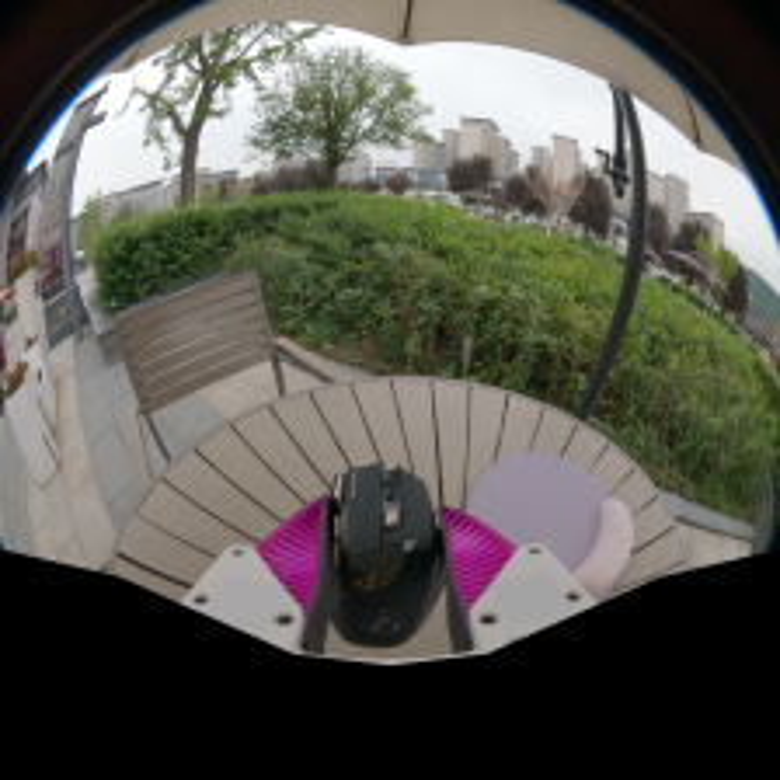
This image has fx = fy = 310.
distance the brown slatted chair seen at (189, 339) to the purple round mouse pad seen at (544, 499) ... 0.92 m
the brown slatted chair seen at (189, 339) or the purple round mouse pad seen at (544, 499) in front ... the purple round mouse pad
